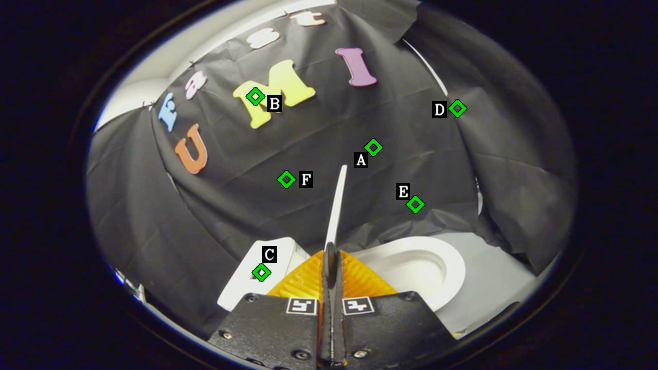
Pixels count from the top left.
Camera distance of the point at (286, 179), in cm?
92.9 cm
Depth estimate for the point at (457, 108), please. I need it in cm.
57.5 cm
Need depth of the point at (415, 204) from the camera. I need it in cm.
100.9 cm
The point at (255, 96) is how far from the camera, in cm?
69.9 cm
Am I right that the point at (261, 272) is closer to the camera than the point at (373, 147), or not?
yes
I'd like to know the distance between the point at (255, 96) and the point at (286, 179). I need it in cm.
58.7 cm
